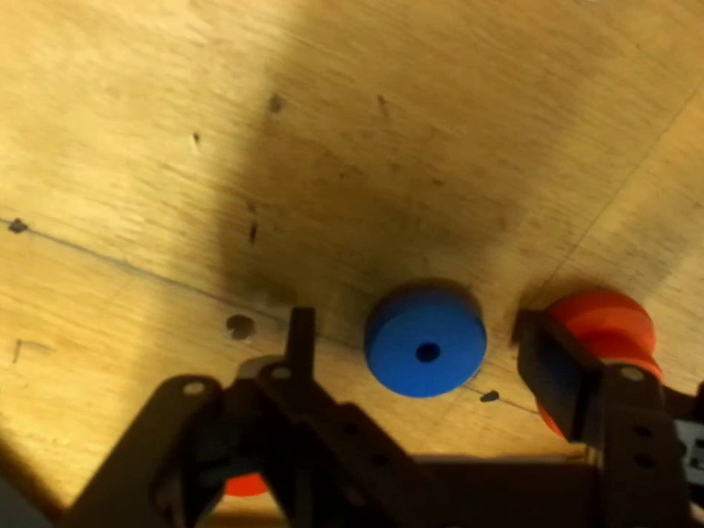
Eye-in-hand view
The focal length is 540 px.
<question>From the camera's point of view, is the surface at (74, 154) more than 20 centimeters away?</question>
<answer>nope</answer>
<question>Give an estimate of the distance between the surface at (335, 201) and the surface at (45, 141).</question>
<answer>It comes to 7.5 centimeters.</answer>
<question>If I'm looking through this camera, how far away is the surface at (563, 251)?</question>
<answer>It's about 15.9 centimeters away.</answer>
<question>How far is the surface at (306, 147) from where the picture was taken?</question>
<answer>It's about 13.8 centimeters away.</answer>
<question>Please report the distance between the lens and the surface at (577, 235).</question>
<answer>15.7 centimeters.</answer>
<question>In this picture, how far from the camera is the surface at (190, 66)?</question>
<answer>Roughly 12.6 centimeters.</answer>
